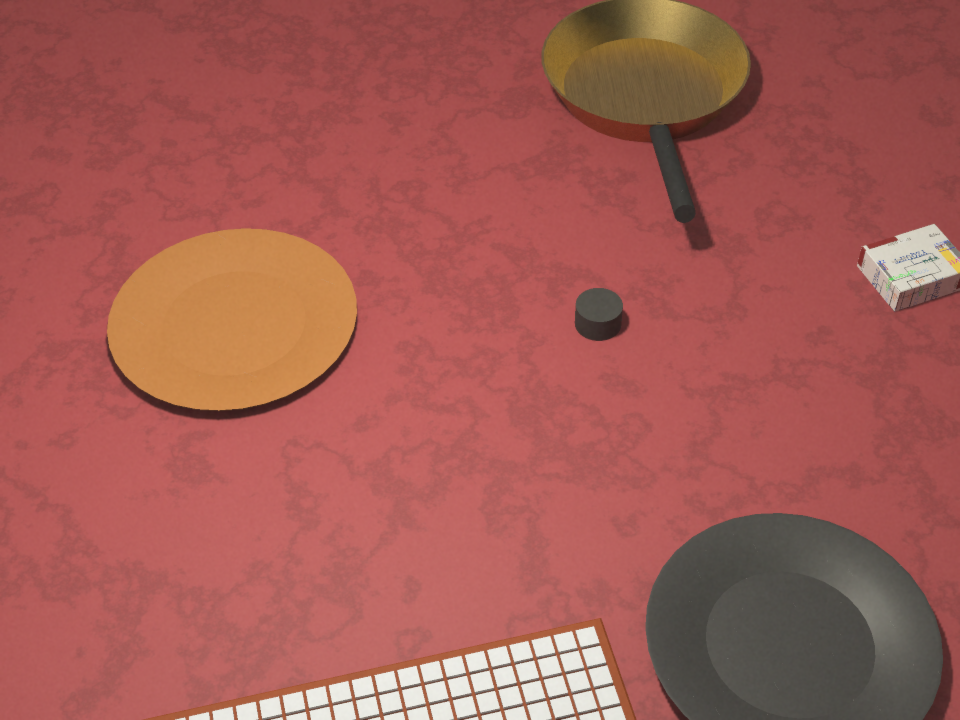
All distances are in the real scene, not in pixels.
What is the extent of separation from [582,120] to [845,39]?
36.3 centimetres

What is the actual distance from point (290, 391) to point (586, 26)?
0.639 m

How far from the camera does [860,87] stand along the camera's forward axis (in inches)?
68.45

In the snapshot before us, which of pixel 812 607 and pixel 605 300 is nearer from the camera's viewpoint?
pixel 812 607

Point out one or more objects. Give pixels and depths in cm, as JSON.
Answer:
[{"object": "box", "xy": [912, 267], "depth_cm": 150.0}, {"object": "cap", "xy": [598, 314], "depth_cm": 146.5}]

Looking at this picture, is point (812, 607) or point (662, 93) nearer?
point (812, 607)

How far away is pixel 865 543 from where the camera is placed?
1293 millimetres

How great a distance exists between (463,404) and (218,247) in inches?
13.04

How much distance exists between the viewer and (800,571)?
4.236 ft

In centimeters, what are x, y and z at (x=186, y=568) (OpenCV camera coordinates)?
(-25.8, 18.3, 130.8)

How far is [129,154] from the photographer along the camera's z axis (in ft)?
5.502

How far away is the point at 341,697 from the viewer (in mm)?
1203

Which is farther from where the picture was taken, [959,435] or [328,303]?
[328,303]

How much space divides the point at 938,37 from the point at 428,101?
62.6 cm

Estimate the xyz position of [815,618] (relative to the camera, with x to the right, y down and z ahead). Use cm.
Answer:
(28.5, 21.9, 126.1)

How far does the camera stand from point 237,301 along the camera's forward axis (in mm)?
1517

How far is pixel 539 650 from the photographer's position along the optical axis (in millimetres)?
1229

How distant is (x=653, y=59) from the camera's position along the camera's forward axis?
177.3 cm
